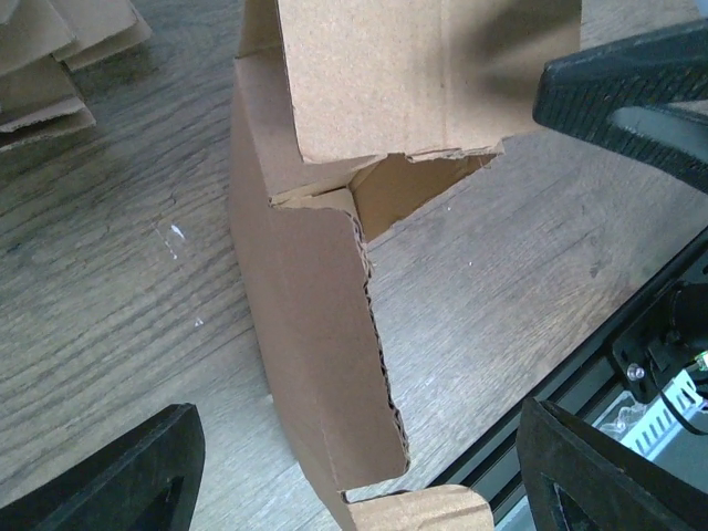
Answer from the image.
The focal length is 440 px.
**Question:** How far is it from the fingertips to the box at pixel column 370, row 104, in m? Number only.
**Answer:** 0.074

